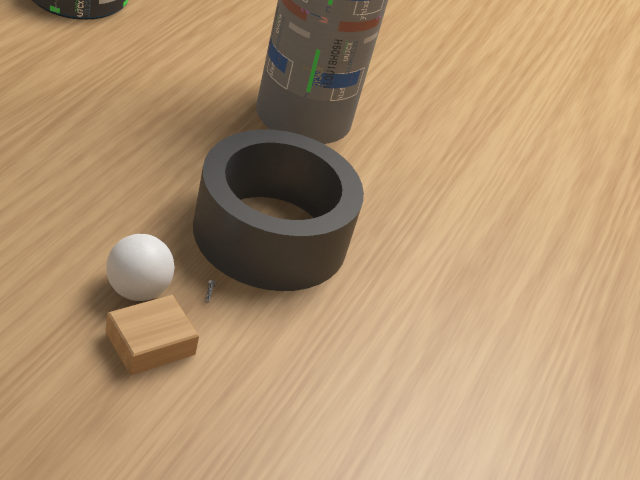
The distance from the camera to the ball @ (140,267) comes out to fifty-eight centimetres.
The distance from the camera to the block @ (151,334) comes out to fifty-six centimetres.
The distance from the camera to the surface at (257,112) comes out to seventy-seven centimetres.
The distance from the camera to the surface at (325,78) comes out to seventy-two centimetres.
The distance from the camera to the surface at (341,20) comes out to sixty-nine centimetres.
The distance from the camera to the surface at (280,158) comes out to sixty-eight centimetres.
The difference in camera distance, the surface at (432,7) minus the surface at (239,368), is thirty-seven centimetres.
